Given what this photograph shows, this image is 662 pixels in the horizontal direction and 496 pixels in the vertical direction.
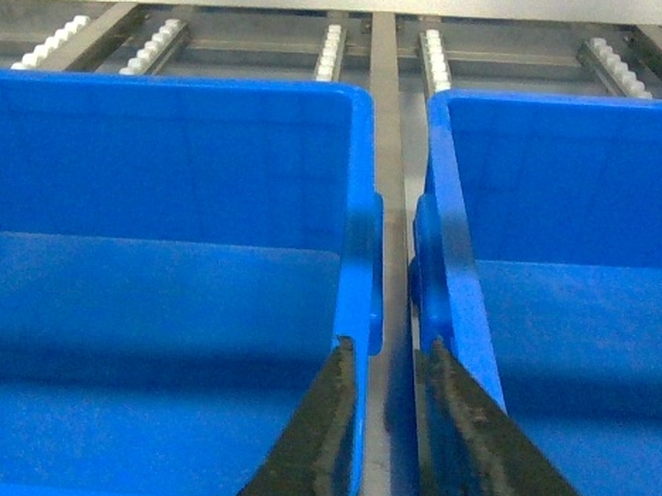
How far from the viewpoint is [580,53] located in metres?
0.992

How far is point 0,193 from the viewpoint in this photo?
19.99 inches

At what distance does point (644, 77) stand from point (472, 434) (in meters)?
1.006

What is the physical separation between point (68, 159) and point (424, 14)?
74.3 cm

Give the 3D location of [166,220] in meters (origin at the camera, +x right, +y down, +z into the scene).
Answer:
(-0.147, -0.025, 0.512)

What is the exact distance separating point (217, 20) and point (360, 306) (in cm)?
91.2

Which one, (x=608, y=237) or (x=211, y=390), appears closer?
(x=211, y=390)

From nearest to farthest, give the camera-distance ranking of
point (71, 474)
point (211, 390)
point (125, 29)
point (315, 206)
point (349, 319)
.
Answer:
point (349, 319) < point (71, 474) < point (211, 390) < point (315, 206) < point (125, 29)

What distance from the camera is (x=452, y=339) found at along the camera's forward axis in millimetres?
253

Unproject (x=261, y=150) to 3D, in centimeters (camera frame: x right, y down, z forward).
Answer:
(-5.5, -7.7, 45.3)

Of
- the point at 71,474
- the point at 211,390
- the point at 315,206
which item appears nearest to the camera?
the point at 71,474

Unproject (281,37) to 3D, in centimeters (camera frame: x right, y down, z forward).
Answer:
(-9.0, -38.2, 103.0)

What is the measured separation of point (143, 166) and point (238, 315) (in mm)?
146

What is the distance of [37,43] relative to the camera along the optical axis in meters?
1.045

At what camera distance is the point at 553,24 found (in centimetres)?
99.4

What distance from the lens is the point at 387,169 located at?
602 millimetres

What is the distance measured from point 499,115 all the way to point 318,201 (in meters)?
0.160

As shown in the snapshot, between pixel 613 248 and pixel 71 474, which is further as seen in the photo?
pixel 613 248

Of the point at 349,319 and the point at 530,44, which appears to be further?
the point at 530,44

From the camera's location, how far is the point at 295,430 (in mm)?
78

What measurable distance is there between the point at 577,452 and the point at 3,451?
386 mm

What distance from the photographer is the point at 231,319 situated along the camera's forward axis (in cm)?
46.6

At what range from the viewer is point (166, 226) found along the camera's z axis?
1.696 ft
